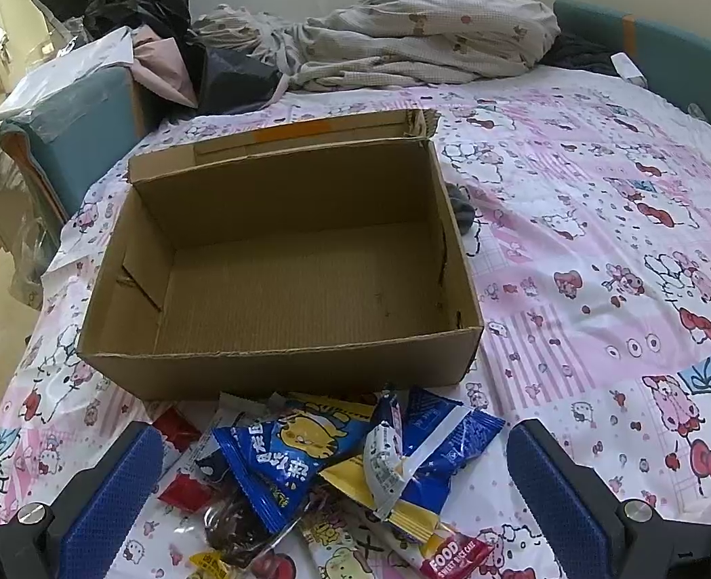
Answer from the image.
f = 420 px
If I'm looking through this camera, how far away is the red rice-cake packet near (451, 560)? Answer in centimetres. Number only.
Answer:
19.6
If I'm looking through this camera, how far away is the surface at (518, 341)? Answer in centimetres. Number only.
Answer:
33.3
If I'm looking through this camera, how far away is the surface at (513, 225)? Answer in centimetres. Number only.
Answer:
43.0
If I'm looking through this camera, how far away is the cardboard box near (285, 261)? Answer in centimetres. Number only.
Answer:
40.1
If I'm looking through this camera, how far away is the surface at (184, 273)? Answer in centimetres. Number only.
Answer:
40.6
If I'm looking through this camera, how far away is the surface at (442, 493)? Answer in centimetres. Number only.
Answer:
21.7
